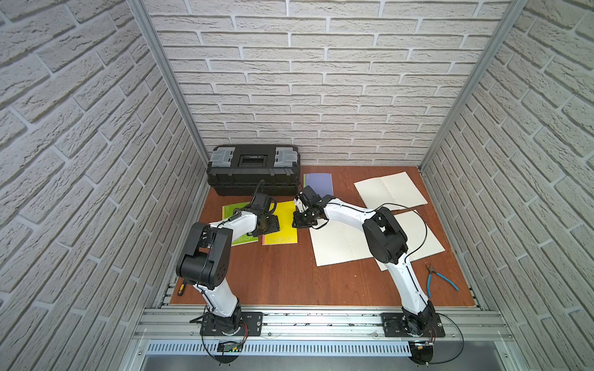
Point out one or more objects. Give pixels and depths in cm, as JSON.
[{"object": "black plastic toolbox", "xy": [236, 169], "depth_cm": 97.1}]
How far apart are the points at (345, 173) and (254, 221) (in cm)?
66.5
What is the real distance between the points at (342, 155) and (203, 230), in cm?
88.0
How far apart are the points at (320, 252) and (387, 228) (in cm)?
36.1
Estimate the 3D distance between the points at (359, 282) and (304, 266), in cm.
21.7
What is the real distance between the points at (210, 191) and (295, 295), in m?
0.66
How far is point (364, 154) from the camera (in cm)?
122.3
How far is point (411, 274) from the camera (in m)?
0.62
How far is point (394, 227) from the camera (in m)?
0.61
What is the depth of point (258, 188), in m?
0.81
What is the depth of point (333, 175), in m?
1.18
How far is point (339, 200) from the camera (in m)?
0.74
